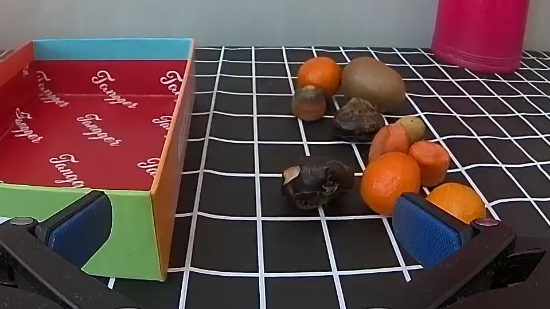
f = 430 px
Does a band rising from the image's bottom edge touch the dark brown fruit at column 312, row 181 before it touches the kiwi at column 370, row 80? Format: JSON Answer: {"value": "yes"}
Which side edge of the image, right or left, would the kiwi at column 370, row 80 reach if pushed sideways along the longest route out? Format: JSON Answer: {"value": "left"}
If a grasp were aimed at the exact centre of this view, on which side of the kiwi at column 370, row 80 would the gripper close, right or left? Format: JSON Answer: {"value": "left"}
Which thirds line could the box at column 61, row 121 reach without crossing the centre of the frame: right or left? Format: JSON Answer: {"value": "left"}
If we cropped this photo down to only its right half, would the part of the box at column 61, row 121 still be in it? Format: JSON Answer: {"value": "no"}
